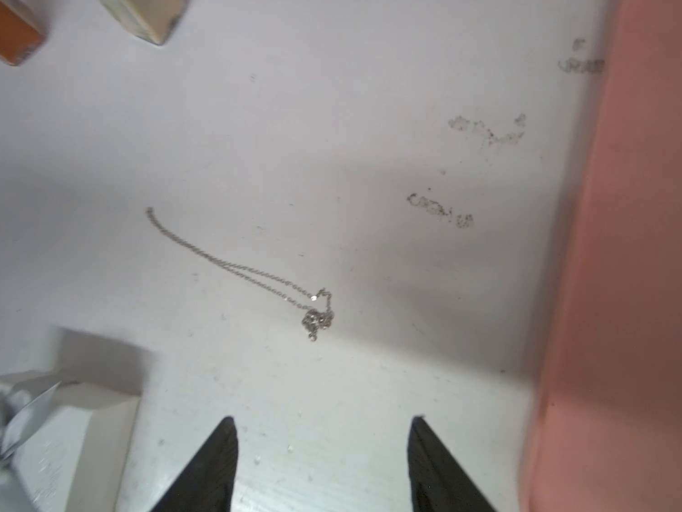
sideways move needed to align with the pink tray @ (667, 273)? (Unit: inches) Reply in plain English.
The left-right offset of the pink tray @ (667, 273) with respect to the end effector is 6.6 in right.
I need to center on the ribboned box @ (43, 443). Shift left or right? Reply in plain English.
The side of the gripper that the ribboned box @ (43, 443) is on is the left.
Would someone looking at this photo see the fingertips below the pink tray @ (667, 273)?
Yes.
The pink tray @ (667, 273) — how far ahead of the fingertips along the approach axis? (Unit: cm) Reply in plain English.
The remaining forward travel before the fingers are even with the pink tray @ (667, 273) is 6.9 cm.
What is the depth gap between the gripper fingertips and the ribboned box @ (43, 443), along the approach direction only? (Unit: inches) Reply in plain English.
Along the gripper's pointing direction, the ribboned box @ (43, 443) lies ahead of the fingertips by 1.6 in.
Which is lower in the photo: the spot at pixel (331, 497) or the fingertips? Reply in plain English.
In the photo, the spot at pixel (331, 497) appears lower than the fingertips.
